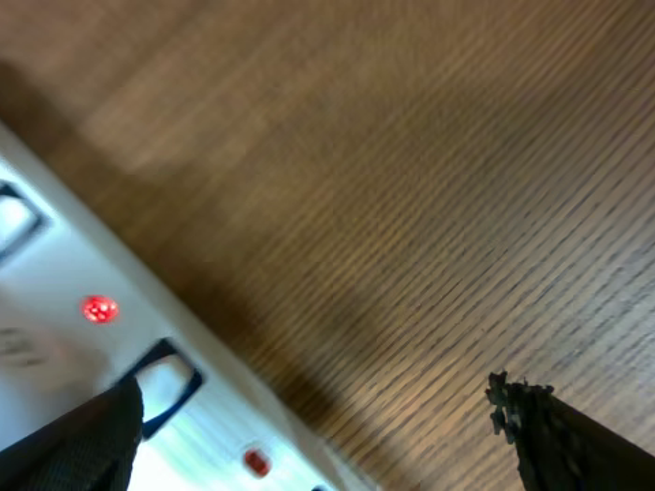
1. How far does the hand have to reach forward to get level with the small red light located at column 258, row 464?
0.5 cm
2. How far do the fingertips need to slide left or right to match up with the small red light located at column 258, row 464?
left 1.7 cm
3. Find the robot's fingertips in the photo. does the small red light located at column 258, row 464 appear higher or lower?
lower
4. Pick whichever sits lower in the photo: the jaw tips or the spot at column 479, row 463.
the spot at column 479, row 463
